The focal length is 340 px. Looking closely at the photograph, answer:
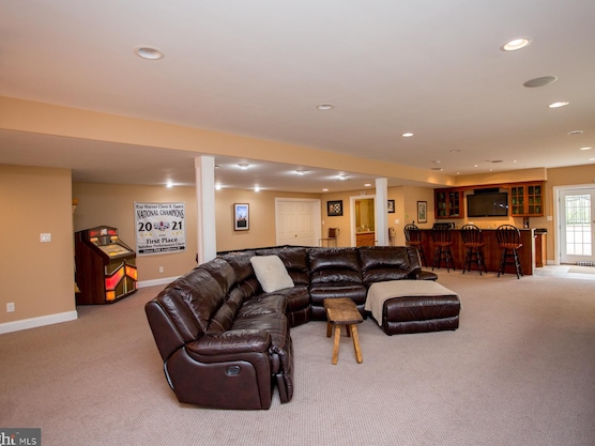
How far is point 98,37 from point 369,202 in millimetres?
10964

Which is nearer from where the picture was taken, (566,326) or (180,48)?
(180,48)

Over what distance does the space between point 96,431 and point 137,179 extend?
16.3ft

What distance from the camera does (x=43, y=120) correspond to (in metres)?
3.12

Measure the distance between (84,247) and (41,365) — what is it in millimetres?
2879

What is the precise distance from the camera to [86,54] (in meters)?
2.26

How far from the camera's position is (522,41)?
2.12 meters

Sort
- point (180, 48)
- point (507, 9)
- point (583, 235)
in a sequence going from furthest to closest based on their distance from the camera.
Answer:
1. point (583, 235)
2. point (180, 48)
3. point (507, 9)

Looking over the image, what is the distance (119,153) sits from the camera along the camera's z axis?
405 cm

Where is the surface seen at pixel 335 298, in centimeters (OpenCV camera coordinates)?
(47, 94, 415)

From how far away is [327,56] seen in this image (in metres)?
2.32

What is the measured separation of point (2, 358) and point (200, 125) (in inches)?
128

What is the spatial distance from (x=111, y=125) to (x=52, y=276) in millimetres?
2866

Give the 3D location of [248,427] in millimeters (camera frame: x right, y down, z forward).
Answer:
(-323, 1368, 2278)

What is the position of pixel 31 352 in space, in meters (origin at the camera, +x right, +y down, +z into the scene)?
(-2.93, 1.43, 3.84)

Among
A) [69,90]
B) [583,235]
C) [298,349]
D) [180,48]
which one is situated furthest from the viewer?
[583,235]

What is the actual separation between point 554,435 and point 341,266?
3.14 meters

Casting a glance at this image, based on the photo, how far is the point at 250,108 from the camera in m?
3.37

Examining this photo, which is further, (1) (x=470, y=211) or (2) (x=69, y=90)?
(1) (x=470, y=211)

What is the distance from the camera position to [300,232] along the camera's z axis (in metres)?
10.9

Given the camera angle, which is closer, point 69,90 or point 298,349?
point 69,90

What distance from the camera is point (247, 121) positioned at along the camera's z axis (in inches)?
150

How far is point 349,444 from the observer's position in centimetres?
205
